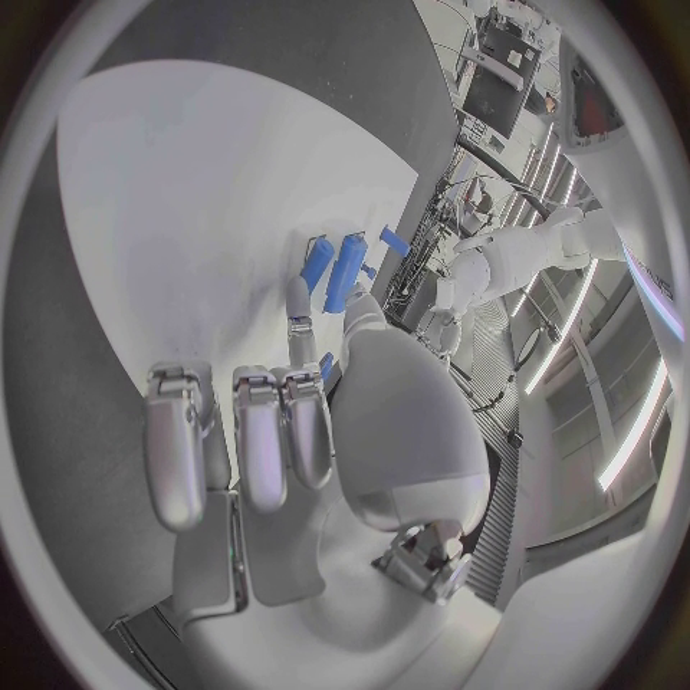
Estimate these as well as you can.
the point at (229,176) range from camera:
2.6 inches.
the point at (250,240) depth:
3.8 inches.
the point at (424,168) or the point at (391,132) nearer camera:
The point at (391,132).
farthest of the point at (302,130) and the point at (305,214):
The point at (305,214).
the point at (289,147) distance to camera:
3.2 inches.
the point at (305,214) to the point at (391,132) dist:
5.0 inches.
